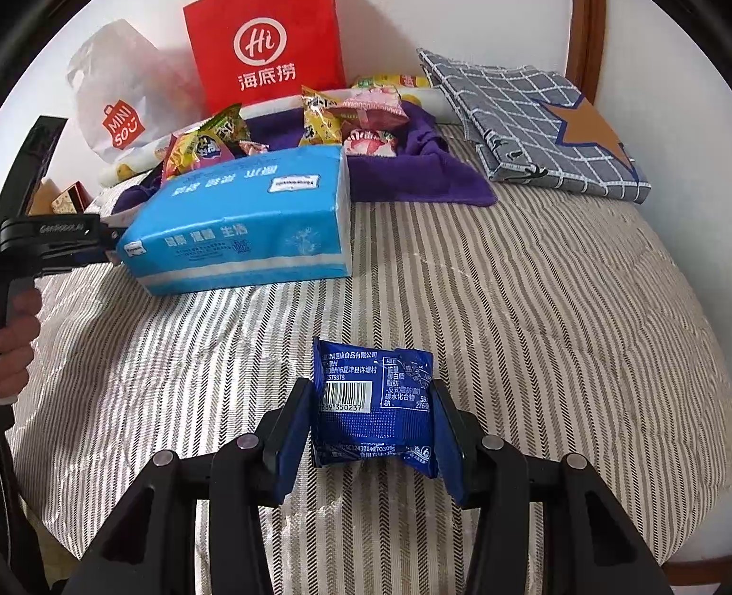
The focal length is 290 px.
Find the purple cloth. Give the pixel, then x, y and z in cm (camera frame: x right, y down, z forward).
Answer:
(412,179), at (3.6, -9.2, 21.2)

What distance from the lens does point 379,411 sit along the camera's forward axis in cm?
9.9

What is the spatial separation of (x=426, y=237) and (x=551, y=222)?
120mm

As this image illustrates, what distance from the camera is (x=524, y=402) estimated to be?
4.84 inches

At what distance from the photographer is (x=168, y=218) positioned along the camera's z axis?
0.144 metres

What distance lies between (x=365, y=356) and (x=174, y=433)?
115 mm

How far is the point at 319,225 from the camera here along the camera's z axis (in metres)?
0.141

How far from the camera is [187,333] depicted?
0.159 metres

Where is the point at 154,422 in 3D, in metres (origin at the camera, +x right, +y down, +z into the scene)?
(-0.121, 0.069, 0.123)

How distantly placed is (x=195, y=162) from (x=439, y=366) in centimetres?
28.1

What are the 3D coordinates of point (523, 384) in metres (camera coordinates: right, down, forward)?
(0.080, 0.043, 0.129)

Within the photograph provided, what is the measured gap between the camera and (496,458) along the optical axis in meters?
0.065

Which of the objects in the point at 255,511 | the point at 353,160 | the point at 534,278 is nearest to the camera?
the point at 255,511

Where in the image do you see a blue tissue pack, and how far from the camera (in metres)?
[241, 226], 0.139 metres

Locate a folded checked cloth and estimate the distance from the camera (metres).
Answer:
[531,131], 0.263 metres

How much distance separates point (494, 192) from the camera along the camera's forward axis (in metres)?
0.238

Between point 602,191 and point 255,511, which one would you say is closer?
point 255,511

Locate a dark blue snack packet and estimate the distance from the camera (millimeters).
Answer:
(374, 412), 99 millimeters

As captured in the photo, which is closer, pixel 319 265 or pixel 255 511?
pixel 255 511

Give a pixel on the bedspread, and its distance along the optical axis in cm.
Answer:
(531,321), 15.1 cm

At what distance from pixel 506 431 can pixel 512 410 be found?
0.036 ft

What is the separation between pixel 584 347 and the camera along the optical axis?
13.7 cm
